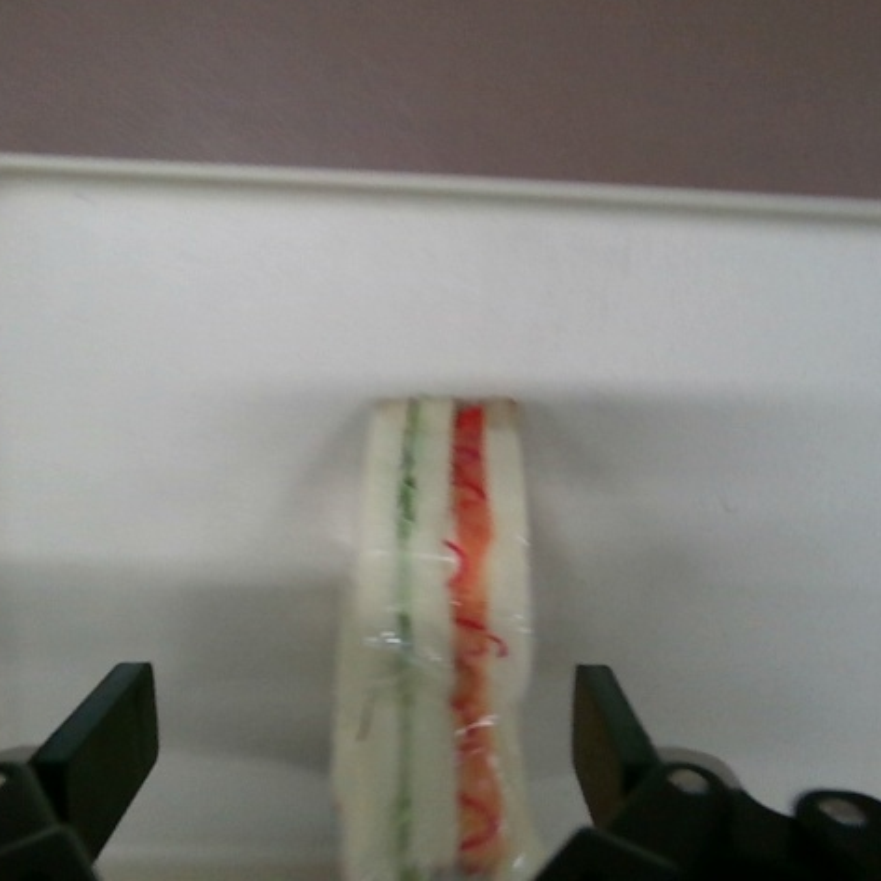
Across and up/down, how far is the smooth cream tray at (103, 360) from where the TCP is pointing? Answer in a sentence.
Move 3.8in to the left and 2.6in up.

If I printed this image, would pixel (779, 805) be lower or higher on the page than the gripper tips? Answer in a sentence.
Pixel (779, 805) is lower in the image.

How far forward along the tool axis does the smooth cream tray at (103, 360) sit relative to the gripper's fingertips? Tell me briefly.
3.7in.

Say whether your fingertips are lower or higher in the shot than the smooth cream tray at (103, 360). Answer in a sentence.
In the shot, the fingertips appear lower than the smooth cream tray at (103, 360).

